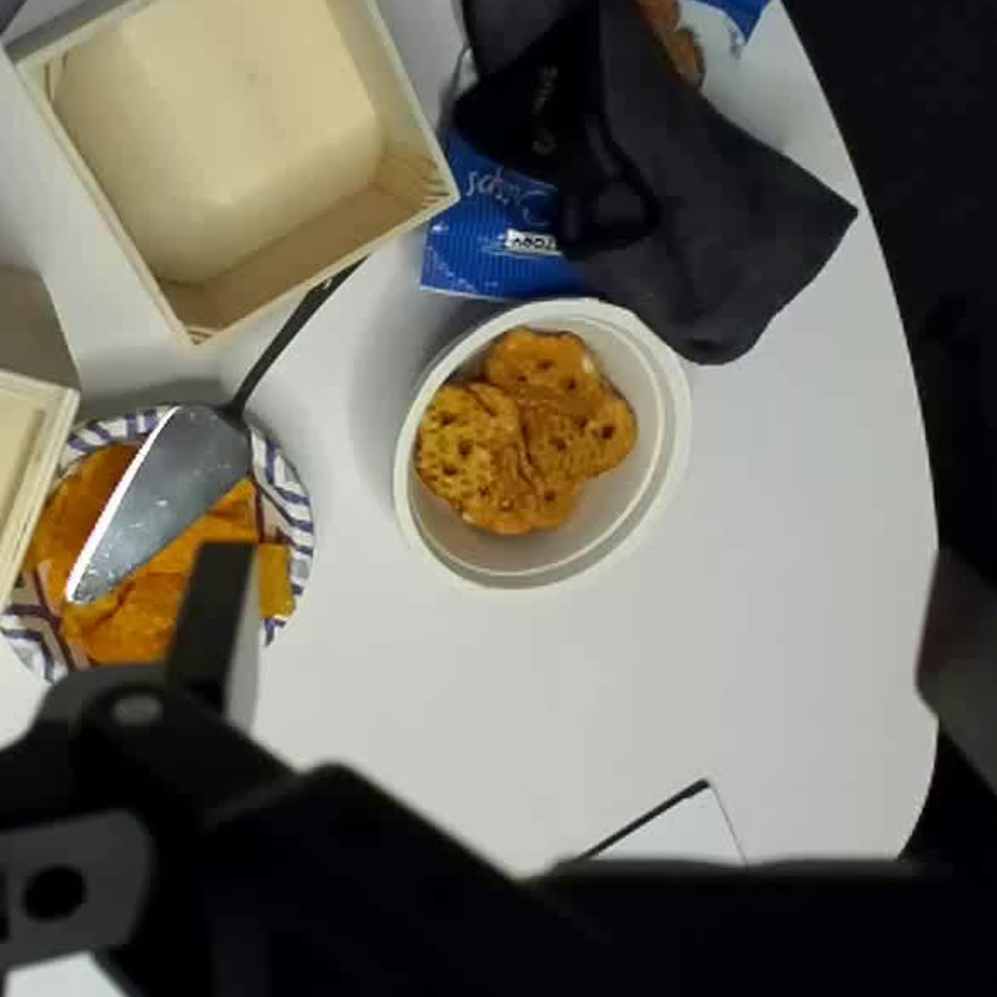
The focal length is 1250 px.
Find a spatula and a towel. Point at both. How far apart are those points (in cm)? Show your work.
Spatula: pixel (162, 509), depth ≈ 56.3 cm
Towel: pixel (715, 193), depth ≈ 54.4 cm
Gap in the image plane ≈ 28.1 cm
Depth gap = 56.3 - 54.4 = 1.9 cm
Distance = sqrt(gap in the image plane^2 + depth gap^2) = sqrt(28.1^2 + 1.9^2) = 28.2 cm
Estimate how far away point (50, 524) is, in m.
0.563
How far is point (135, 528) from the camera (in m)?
0.563
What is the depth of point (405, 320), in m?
0.598
